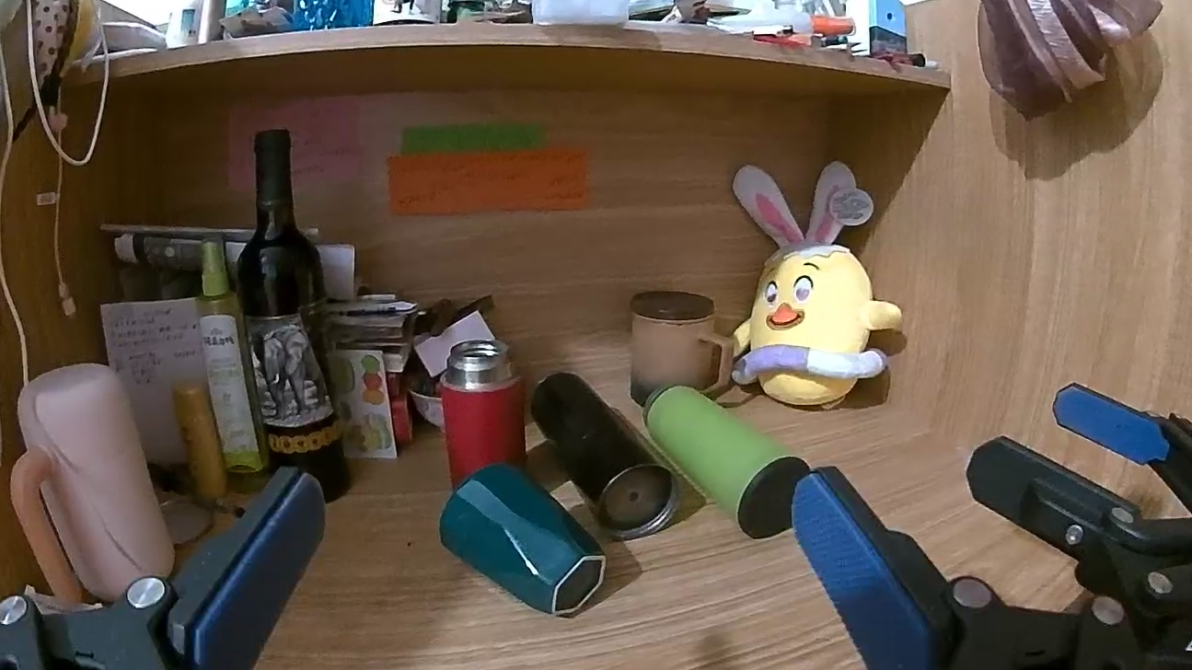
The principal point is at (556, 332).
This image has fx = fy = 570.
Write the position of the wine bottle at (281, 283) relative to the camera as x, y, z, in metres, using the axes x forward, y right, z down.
[0.376, -0.202, -0.021]
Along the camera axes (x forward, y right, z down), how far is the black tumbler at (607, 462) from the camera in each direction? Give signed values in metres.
[0.389, 0.035, 0.106]
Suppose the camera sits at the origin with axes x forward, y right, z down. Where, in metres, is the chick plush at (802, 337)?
[0.548, 0.253, 0.025]
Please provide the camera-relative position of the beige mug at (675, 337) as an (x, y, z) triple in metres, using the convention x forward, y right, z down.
[0.567, 0.119, 0.025]
